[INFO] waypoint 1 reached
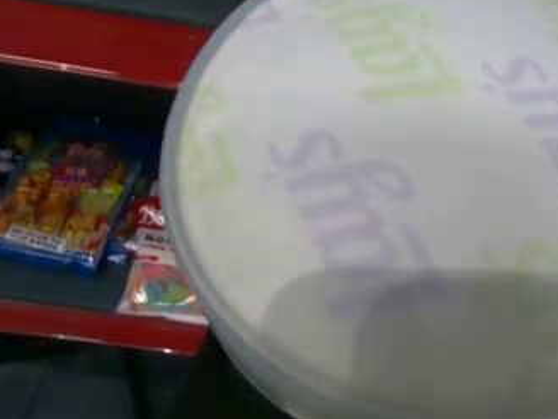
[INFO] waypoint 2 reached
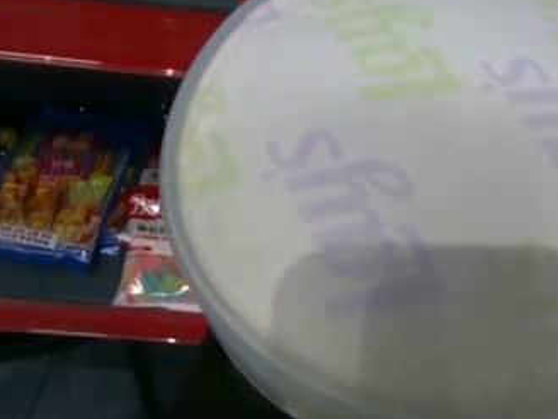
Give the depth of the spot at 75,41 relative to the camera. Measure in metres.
~0.372m
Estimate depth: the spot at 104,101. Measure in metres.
~0.831m
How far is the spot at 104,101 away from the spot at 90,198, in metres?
~0.165m
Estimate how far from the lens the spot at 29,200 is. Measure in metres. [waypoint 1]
~0.751m
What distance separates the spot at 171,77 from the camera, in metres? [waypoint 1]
~0.383m
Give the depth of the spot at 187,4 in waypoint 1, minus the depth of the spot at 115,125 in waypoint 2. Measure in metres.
-0.426m
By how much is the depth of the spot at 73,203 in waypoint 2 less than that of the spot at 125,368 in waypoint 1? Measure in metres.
0.303m
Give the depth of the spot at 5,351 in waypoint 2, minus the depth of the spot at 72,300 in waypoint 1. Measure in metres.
0.339m
